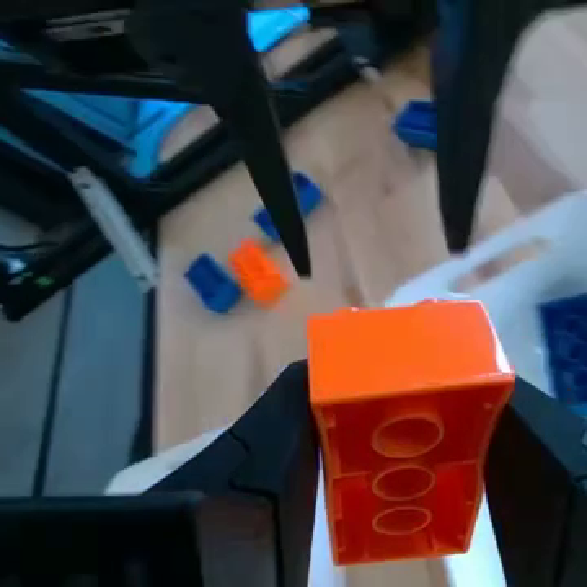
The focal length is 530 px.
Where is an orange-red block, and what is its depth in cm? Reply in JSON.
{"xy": [406, 428], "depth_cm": 8.6}
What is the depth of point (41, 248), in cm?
72.2
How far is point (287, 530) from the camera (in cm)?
7.4
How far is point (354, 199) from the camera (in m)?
0.472
